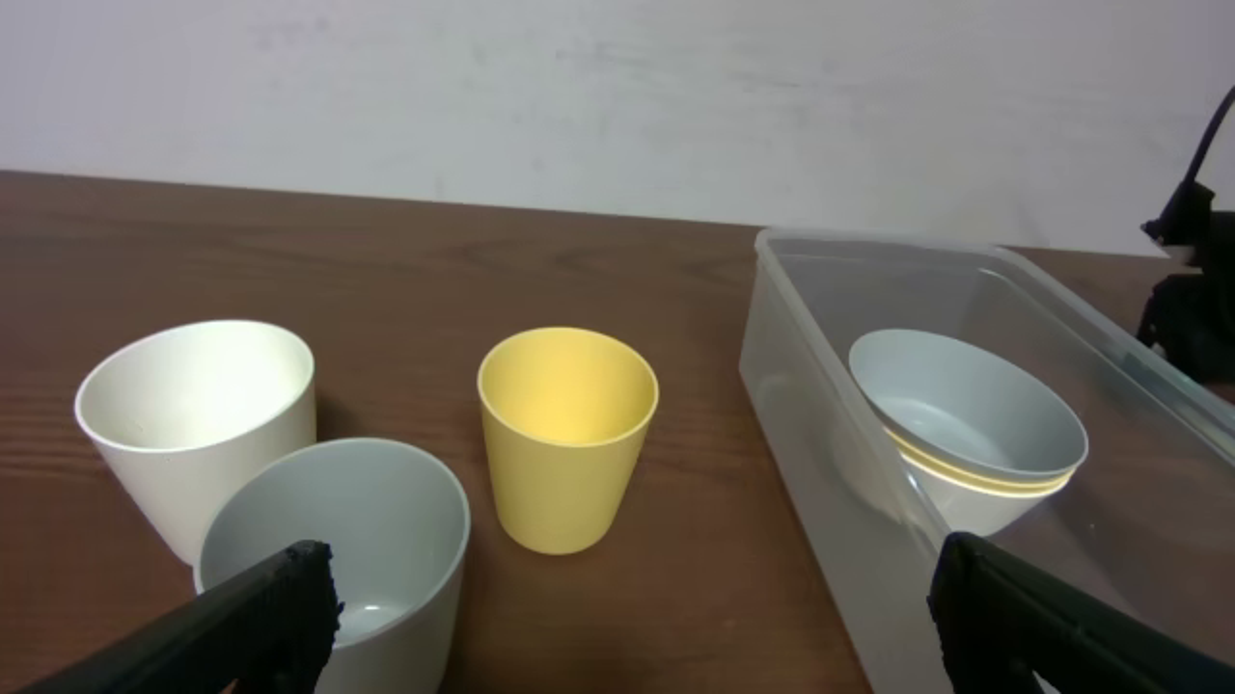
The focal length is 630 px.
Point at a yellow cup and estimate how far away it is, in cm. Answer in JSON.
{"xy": [568, 386], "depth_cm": 30.2}
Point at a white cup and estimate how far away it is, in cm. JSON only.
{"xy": [195, 407], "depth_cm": 26.7}
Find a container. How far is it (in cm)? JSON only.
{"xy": [1129, 533], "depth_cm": 31.7}
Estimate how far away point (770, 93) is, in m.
0.557
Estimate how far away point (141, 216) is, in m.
0.492
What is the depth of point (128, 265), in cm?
43.8
